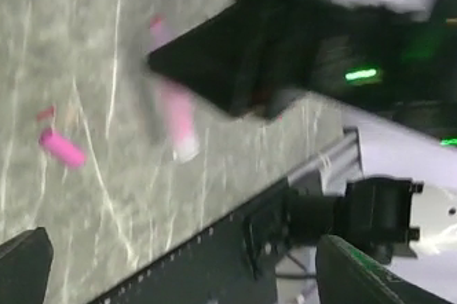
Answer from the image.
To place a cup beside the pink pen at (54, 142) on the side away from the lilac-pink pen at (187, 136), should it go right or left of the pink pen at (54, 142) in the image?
left
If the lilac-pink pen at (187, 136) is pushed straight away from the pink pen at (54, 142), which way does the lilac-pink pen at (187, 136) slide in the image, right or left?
right
